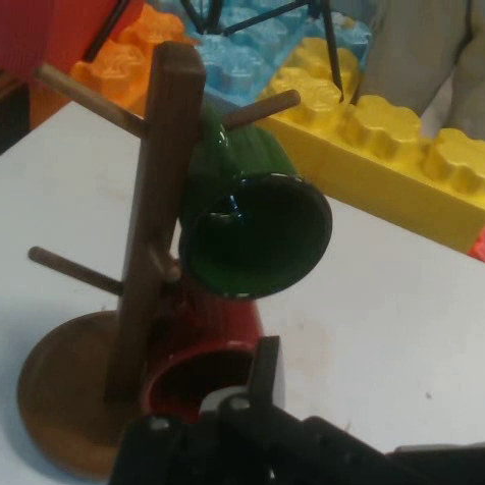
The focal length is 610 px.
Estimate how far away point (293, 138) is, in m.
1.047
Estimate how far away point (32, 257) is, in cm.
35.7
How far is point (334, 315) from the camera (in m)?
0.630
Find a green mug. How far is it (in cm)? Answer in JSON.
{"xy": [257, 223], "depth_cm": 40.7}
